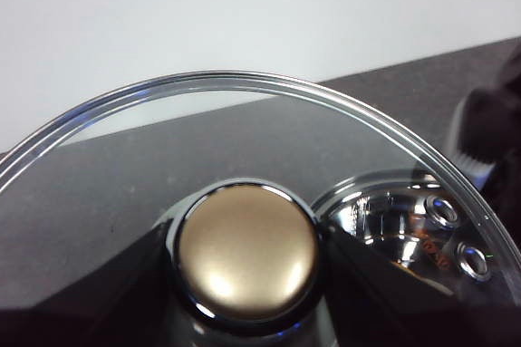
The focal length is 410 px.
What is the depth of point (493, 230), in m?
0.162
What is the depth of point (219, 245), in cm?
10.0
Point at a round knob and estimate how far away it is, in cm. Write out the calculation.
Position in the image: (248, 245)
Endpoints: (178, 252), (317, 252)
Size in the image = 317 - 178 = 139 px
True size ≈ 3.4 cm
Distance = focal length × true size / size in the image = 410 × 3.4 / 139 = 10.0 cm
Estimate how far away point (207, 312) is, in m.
0.093
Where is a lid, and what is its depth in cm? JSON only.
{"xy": [214, 216], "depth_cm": 10.5}
